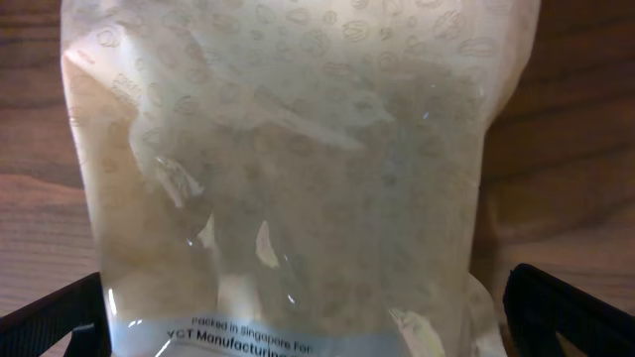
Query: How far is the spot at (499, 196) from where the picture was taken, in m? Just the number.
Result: 0.118
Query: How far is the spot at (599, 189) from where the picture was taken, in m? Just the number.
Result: 0.113
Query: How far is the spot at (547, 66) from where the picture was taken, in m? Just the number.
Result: 0.110
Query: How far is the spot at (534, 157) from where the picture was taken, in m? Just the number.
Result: 0.115
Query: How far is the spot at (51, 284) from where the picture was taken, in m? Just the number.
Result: 0.158
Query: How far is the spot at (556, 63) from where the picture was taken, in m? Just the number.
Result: 0.109
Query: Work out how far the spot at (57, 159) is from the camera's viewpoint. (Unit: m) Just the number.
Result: 0.148
